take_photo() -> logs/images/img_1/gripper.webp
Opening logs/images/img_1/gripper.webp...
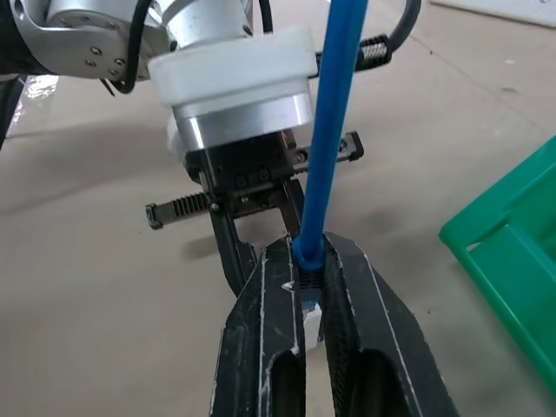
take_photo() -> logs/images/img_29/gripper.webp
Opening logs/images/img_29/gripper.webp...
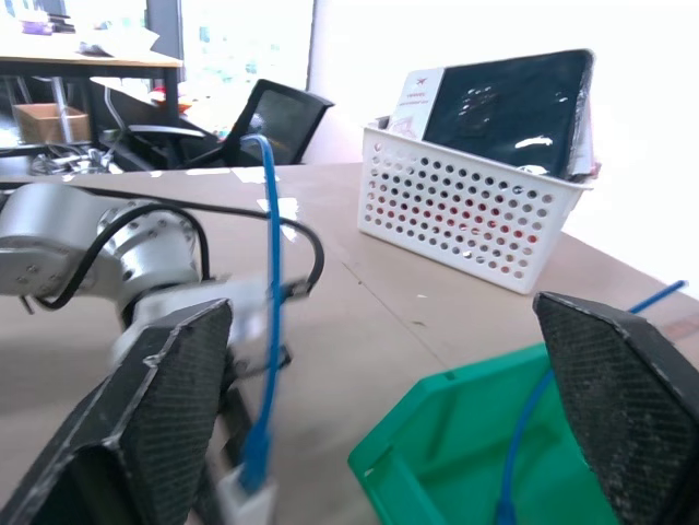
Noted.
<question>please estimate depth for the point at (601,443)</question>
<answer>76 millimeters</answer>
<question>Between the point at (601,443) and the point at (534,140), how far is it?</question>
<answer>407 millimeters</answer>
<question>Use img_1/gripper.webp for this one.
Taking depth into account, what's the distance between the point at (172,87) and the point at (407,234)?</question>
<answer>136 millimeters</answer>
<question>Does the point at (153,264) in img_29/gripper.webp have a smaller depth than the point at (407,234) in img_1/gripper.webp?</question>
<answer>nope</answer>
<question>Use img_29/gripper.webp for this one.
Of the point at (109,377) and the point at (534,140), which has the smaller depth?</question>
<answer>the point at (109,377)</answer>
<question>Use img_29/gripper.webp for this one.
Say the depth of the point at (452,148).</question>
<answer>464 millimeters</answer>
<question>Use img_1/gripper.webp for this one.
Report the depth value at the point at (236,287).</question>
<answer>139 millimeters</answer>
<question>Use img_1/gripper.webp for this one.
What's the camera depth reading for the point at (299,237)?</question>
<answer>84 millimeters</answer>
